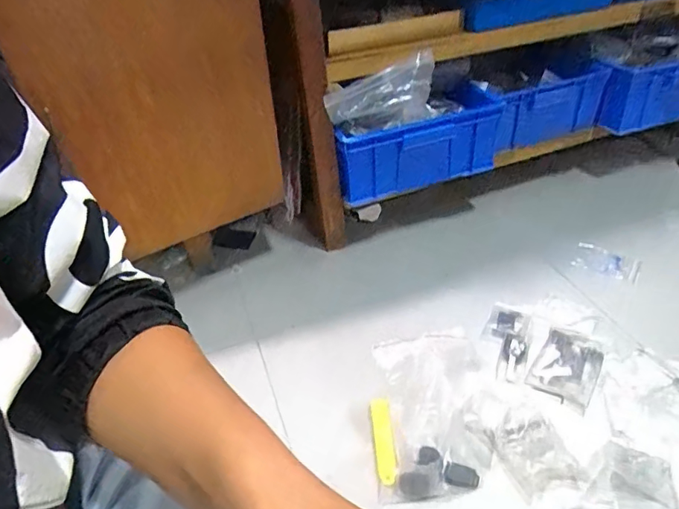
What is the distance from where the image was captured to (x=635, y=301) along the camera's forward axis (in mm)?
1153

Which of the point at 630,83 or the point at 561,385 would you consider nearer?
the point at 561,385

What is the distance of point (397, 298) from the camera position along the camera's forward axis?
955 millimetres

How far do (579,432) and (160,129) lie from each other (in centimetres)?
75.7

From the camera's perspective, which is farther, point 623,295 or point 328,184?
point 623,295

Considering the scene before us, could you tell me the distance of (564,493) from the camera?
0.639 meters

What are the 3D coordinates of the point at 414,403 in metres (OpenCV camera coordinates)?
(0.099, 0.198, 0.659)

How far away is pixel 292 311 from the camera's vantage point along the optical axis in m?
0.958

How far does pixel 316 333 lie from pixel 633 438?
0.521 m

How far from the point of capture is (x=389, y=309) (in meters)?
0.934

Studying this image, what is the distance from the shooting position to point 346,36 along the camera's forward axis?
37.82 inches

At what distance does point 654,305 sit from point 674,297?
1.76 inches

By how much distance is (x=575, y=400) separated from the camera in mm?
741

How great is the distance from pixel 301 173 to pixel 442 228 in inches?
13.17

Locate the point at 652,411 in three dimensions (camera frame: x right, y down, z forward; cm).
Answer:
(44.8, 22.4, 71.3)

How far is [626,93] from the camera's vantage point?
3.368 feet

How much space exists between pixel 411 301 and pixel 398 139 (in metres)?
0.304

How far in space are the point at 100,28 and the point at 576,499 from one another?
90.1 centimetres

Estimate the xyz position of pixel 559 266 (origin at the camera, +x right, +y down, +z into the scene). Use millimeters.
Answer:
(455, 24, 1029)

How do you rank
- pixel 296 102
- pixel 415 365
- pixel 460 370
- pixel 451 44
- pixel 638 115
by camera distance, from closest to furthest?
pixel 415 365 → pixel 460 370 → pixel 296 102 → pixel 451 44 → pixel 638 115

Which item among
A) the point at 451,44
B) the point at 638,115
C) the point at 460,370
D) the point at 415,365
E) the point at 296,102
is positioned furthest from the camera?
the point at 638,115

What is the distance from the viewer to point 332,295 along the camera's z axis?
972 mm

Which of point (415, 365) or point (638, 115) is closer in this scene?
point (415, 365)
